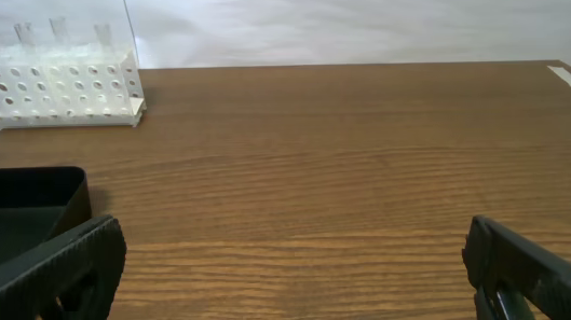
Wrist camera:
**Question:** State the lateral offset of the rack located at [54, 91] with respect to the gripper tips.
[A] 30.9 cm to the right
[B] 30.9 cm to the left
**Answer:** [B]

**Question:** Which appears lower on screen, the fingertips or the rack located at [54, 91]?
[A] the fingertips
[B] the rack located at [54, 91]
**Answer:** [A]

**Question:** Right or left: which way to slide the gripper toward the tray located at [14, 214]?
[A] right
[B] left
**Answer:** [B]

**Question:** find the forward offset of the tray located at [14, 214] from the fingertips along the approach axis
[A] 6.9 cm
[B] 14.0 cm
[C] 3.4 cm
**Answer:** [B]

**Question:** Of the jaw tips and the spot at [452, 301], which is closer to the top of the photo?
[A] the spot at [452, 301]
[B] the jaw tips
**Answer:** [B]

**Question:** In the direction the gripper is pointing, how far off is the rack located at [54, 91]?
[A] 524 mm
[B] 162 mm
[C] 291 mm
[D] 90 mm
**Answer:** [C]

